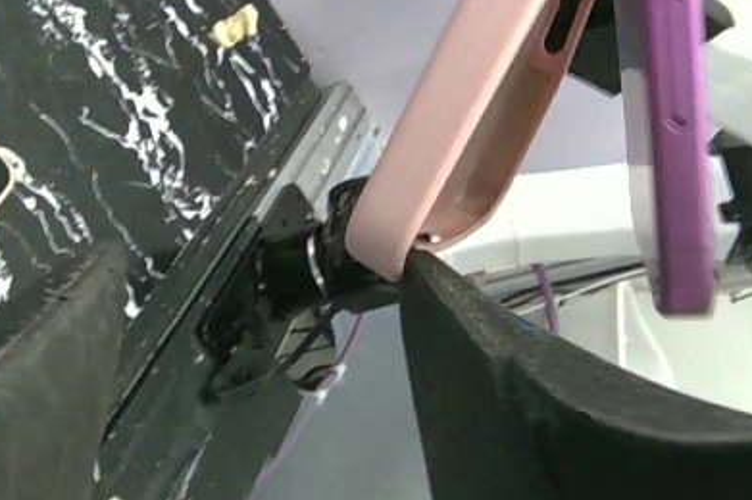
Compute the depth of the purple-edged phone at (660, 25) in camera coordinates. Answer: 10.6 centimetres
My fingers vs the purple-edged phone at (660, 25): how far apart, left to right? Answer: Right: 5.8 centimetres
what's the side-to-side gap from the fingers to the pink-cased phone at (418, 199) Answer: Right: 2.8 centimetres
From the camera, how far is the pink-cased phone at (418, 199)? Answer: 13.0 centimetres
